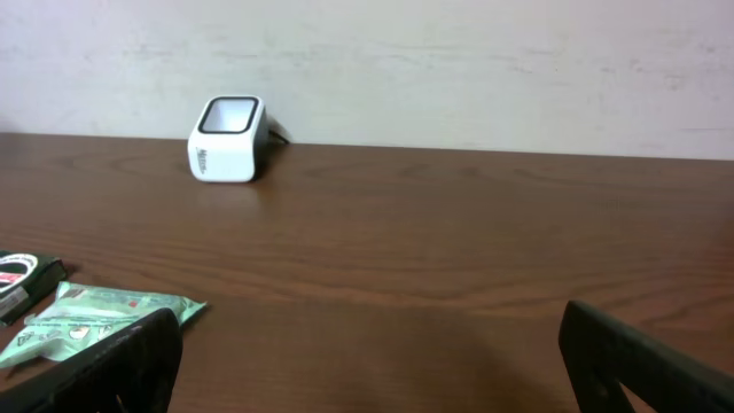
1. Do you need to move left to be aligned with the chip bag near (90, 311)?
Yep
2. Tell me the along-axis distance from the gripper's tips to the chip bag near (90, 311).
14.3 centimetres
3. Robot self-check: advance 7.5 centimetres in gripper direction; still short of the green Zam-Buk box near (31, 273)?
Yep
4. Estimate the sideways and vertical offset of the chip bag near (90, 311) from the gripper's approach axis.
20.4 centimetres left and 11.4 centimetres down
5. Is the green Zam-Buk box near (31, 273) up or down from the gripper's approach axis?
Down
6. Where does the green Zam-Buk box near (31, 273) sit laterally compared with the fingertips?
28.5 centimetres left
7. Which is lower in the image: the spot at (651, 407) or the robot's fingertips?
The spot at (651, 407)
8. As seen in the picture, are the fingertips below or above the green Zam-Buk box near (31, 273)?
Below
